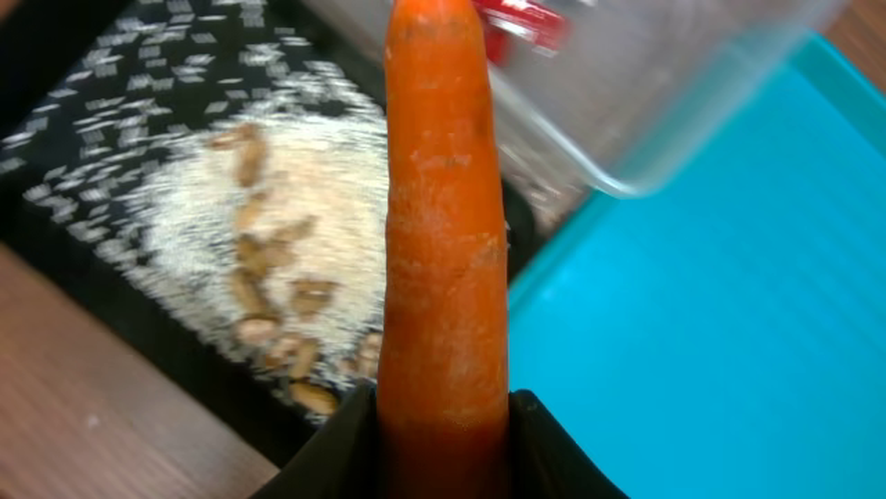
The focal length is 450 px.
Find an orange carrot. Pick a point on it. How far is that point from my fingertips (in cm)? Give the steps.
Where the fingertips would meet: pixel (440, 409), depth ≈ 9.5 cm
Orange carrot: pixel (445, 347), depth ≈ 7.7 cm
Forward = object depth - fingertip depth = 7.7 - 9.5 = -1.8 cm
Right of the fingertips ≈ 0.1 cm
Down from the fingertips ≈ -1.7 cm
Straight-line distance = sqrt(forward^2 + right^2 + down^2) = sqrt((-1.8)^2 + 0.1^2 + (-1.7)^2) = 2.5 cm
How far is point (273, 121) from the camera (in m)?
0.256
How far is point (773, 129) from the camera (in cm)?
28.1
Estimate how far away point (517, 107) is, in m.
0.259
